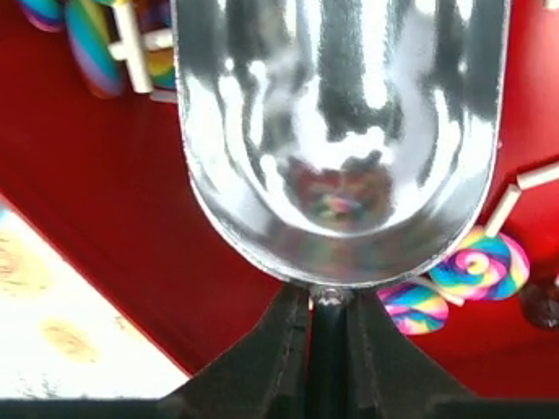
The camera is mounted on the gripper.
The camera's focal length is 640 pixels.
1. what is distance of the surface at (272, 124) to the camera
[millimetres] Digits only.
116
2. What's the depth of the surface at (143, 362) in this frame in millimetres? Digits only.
251
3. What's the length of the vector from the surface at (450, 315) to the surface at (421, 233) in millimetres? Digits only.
57
